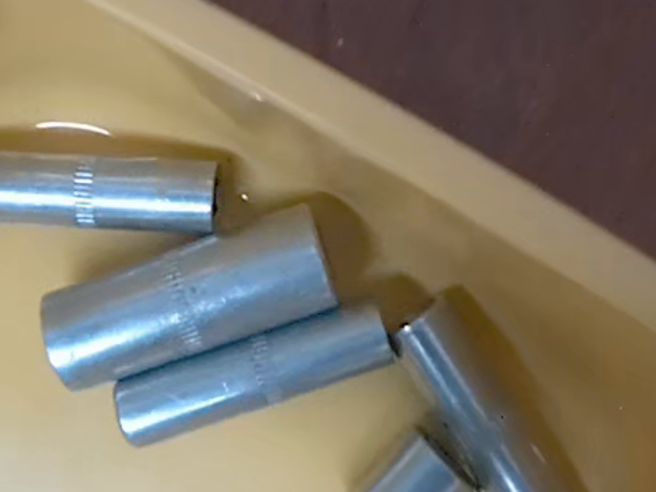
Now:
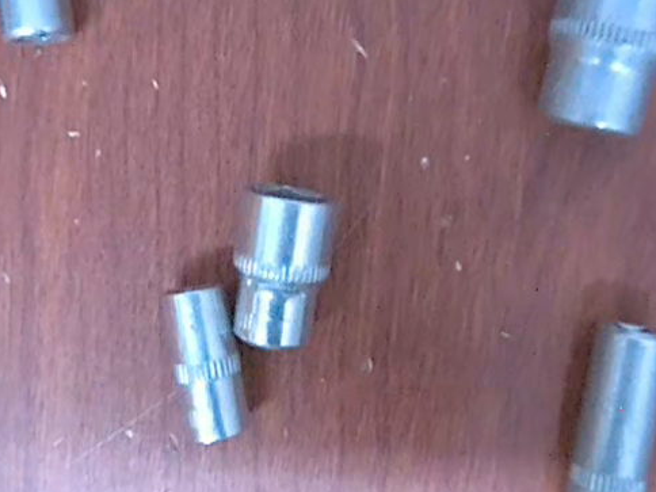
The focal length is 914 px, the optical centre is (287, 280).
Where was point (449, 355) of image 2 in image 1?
out of view
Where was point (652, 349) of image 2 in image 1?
out of view
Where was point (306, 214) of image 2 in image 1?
out of view
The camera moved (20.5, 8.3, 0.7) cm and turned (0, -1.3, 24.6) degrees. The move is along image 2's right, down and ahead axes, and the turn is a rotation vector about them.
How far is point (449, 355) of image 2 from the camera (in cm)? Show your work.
Same point in image 1: out of view, so can't triangulate
Estimated depth ≈ 15.4 cm
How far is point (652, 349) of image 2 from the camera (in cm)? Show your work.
Same point in image 1: out of view, so can't triangulate
Estimated depth ≈ 14.2 cm
